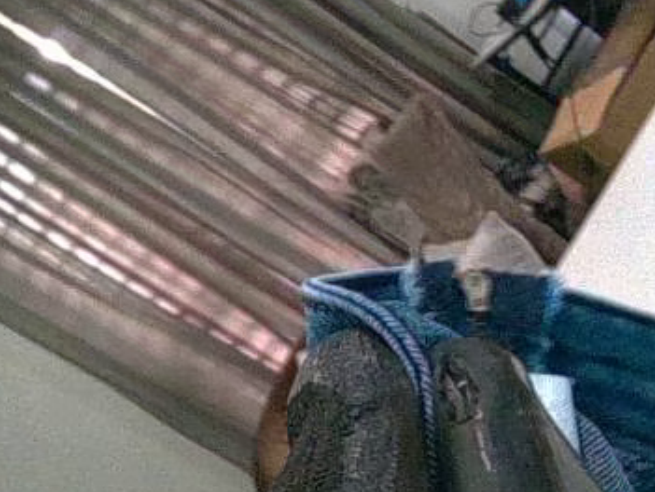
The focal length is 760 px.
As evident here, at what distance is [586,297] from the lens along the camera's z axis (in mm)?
126

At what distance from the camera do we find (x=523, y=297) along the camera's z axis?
12.4 centimetres

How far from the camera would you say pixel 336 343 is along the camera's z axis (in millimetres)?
86

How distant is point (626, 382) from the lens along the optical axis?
0.126 meters

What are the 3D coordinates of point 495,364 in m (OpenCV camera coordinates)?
(0.017, 0.012, 0.077)

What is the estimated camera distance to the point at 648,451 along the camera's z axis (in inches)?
5.10

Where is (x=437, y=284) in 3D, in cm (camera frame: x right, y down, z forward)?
(1.7, 0.6, 11.9)

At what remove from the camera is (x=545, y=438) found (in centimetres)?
6.8

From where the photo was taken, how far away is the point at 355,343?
85 mm

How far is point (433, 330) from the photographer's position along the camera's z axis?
96 millimetres

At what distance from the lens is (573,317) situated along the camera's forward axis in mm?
127

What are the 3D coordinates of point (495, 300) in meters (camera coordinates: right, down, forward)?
(0.027, 0.009, 0.122)
